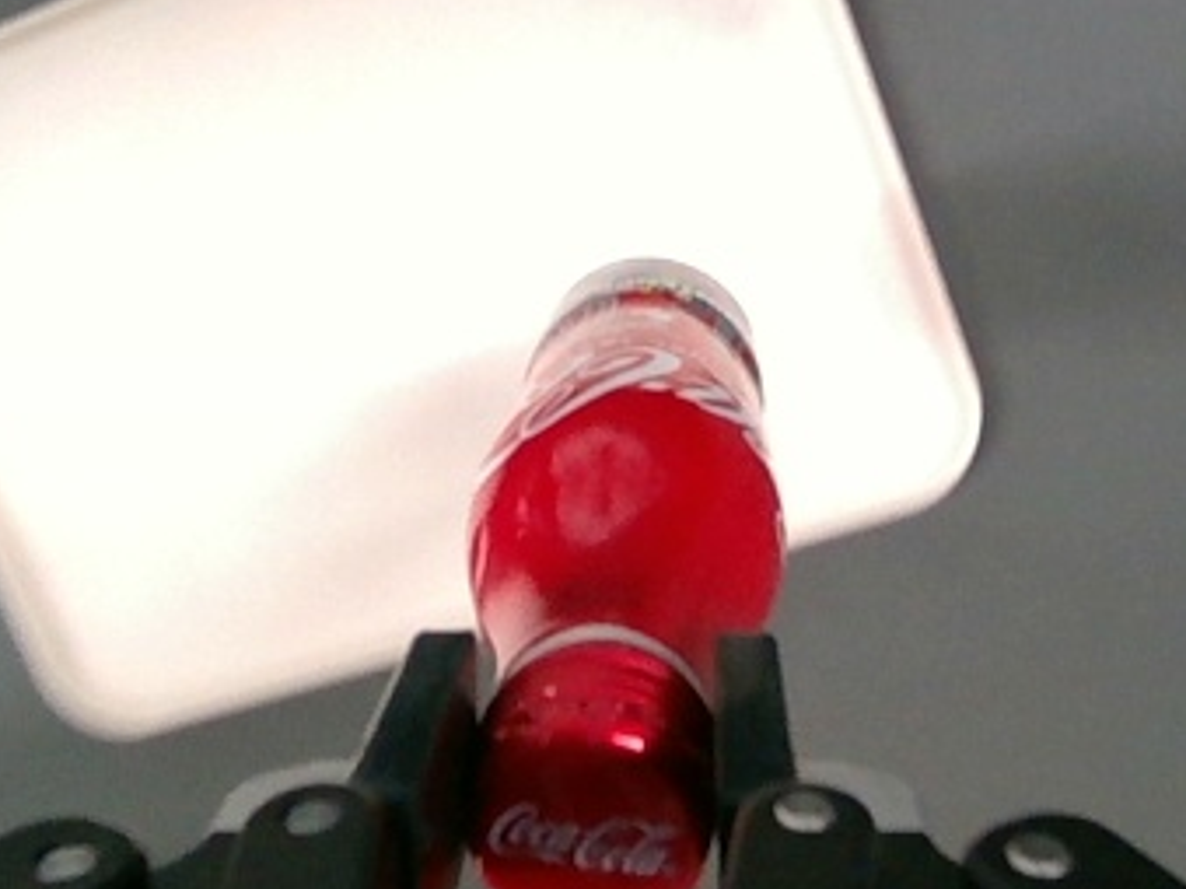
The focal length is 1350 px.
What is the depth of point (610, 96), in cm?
45.1
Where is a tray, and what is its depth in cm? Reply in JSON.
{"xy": [155, 246], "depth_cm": 48.1}
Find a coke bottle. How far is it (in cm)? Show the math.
Location: (620, 526)
Endpoints: (474, 602), (774, 602)
Span in the image = 774 − 474 = 300 px
Actual span ≈ 4.0 cm
Distance from the camera = focal length × actual span ÷ span in the image = 1350 × 4.0 ÷ 300 = 18.0 cm
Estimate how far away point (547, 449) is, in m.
0.19
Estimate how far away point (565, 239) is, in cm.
46.3
